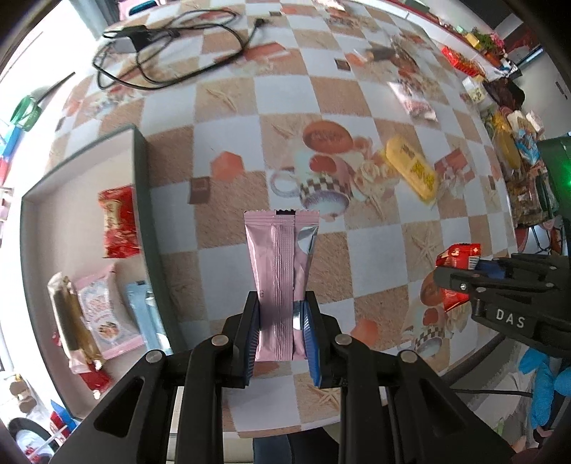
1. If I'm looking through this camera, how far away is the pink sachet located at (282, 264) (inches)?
4.4 inches
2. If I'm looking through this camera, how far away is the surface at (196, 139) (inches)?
7.4 inches
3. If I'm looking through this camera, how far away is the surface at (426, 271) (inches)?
8.1 inches
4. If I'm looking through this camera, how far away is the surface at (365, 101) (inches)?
8.4 inches
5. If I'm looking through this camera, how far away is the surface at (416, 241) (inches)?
8.1 inches
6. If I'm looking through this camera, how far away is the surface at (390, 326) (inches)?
7.7 inches
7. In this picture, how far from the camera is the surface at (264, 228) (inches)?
4.4 inches
